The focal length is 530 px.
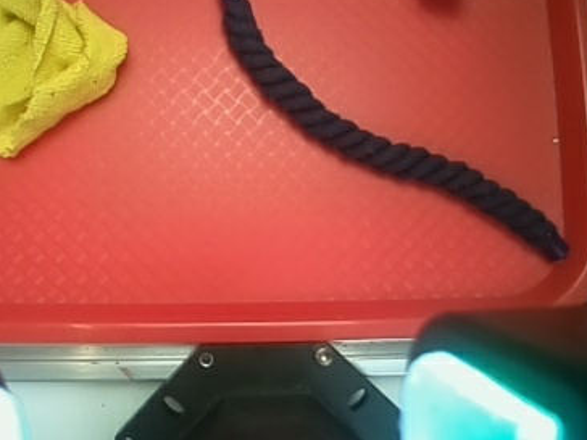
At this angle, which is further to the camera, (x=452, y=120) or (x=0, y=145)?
(x=452, y=120)

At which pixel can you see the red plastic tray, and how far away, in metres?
(212, 278), 0.284 metres

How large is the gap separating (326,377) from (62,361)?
14.0 centimetres

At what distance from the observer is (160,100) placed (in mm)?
281

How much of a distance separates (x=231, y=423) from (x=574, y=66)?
10.50 inches

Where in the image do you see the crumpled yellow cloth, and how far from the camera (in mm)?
(16,52), 257 mm

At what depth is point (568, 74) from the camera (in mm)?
312

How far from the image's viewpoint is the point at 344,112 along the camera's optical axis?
29.6 cm

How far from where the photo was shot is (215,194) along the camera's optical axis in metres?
0.284

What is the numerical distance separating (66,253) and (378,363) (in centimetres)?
17.8

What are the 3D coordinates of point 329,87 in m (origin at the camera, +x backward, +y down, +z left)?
(-0.295, -0.072, -0.020)

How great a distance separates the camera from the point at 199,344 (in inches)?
10.84

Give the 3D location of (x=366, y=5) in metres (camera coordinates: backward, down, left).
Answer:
(-0.300, -0.120, -0.042)

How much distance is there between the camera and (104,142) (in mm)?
276

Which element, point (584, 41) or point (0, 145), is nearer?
point (0, 145)

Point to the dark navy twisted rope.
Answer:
[374,142]

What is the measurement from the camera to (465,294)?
30.4cm

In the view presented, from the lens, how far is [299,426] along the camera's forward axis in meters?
0.234

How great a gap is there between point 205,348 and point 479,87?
0.209 m
